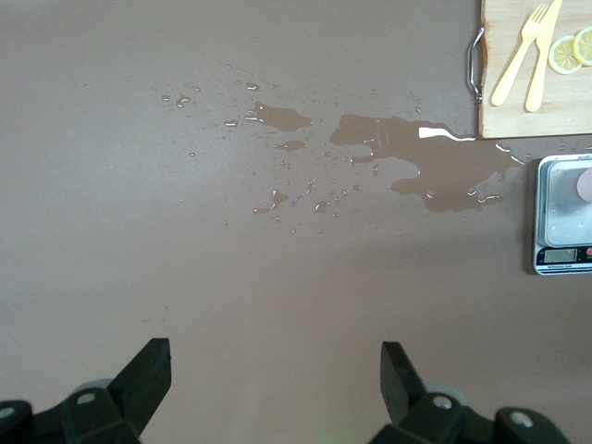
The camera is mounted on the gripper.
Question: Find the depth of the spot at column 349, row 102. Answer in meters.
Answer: 0.593 metres

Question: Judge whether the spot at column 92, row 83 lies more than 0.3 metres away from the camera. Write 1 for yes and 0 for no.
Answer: 1

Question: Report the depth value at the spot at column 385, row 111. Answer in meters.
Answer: 0.595 metres

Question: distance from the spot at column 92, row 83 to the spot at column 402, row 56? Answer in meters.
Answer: 0.512 metres

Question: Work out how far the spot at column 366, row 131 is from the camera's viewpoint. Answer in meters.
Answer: 0.600 metres

